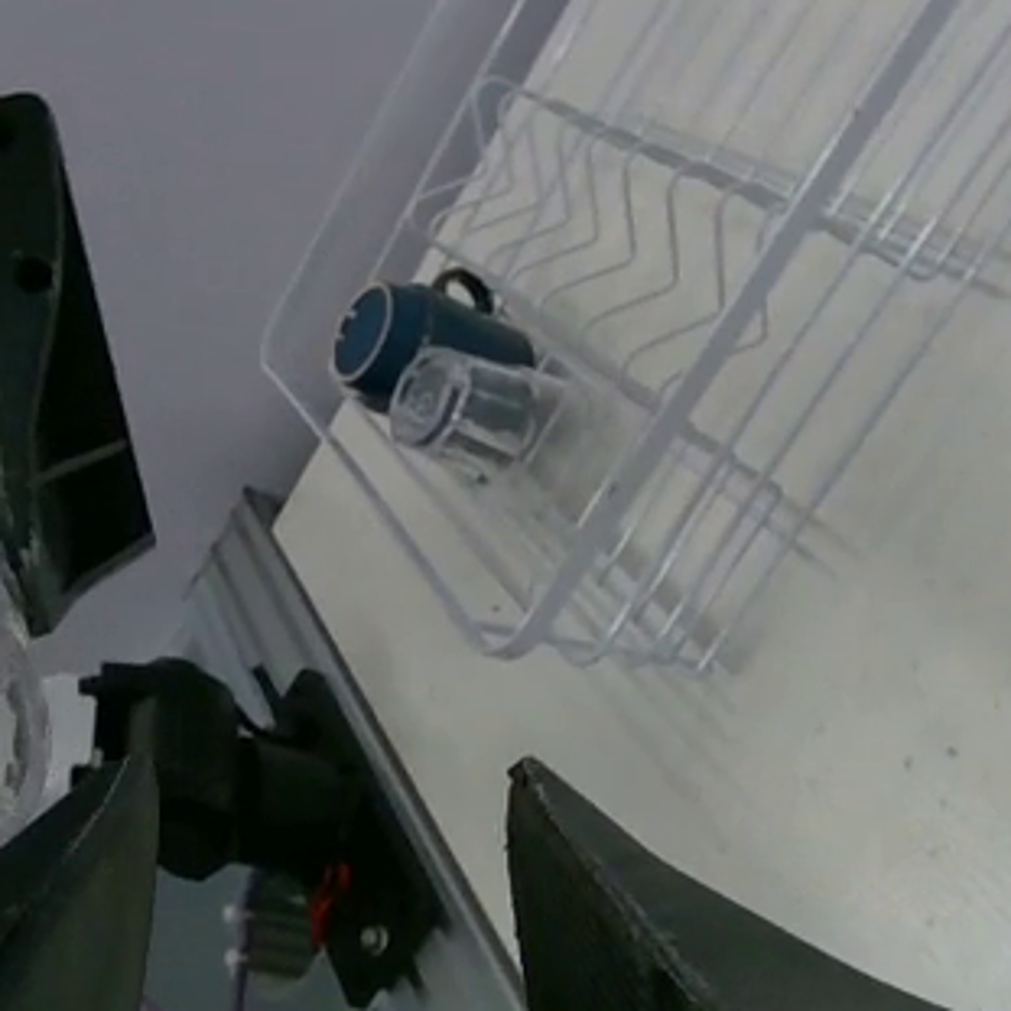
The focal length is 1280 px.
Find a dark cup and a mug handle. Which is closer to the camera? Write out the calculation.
Dark cup: at (394, 316), depth ≈ 57.7 cm
Mug handle: at (459, 277), depth ≈ 64.1 cm
Comparison: 57.7 < 64.1
Closer to the camera: dark cup
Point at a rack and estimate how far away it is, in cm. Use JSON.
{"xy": [996, 14], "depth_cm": 47.0}
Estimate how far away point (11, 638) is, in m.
0.188
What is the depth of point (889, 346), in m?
0.467
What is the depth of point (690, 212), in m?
0.586
